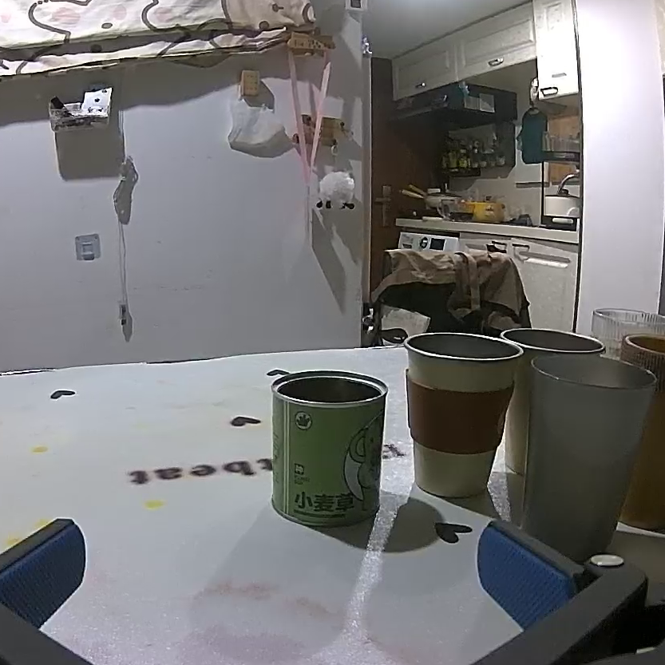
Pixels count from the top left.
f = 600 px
Query: Should a centred tool travel towards or away from the right side of the frame to grab the grey tumbler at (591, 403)?
Result: Towards
Query: Because of the grey tumbler, which side of the frame is the safe lane, right or left?
Result: Left
